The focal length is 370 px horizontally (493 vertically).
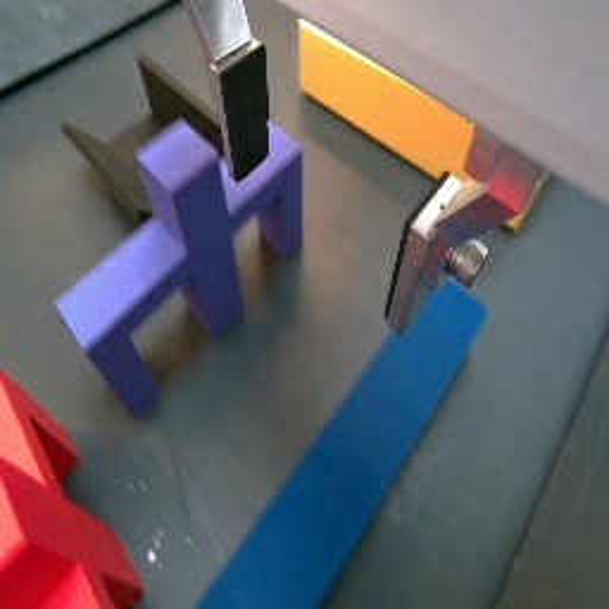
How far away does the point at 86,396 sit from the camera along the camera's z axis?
9.38 inches

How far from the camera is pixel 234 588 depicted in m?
0.157

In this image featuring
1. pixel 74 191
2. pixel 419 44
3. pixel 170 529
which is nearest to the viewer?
pixel 419 44

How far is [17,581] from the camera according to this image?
4.54 inches

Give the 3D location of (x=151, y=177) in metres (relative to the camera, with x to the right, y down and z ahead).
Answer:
(-0.074, -0.048, 0.186)

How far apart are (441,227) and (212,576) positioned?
0.173 metres

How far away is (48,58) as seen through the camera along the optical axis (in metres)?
0.410

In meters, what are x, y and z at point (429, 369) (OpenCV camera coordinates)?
(0.071, 0.027, 0.201)

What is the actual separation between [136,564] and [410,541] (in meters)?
0.146

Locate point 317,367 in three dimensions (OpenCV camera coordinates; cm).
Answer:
(1.3, 3.1, 24.4)

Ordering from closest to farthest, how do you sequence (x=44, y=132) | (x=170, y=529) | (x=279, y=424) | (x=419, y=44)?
(x=419, y=44) → (x=170, y=529) → (x=279, y=424) → (x=44, y=132)

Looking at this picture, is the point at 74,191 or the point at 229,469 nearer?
the point at 229,469

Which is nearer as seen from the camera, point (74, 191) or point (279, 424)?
point (279, 424)

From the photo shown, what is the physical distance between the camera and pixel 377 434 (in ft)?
0.610

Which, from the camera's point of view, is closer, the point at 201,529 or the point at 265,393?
the point at 201,529

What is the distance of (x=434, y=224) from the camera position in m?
0.107

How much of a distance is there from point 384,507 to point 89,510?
16.6 cm

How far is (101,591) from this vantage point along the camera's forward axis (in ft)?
0.455

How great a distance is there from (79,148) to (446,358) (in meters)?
0.297

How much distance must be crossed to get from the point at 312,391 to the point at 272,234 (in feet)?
0.322

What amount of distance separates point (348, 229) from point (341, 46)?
0.414 ft

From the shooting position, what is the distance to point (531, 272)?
275 millimetres

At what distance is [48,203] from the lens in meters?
0.320
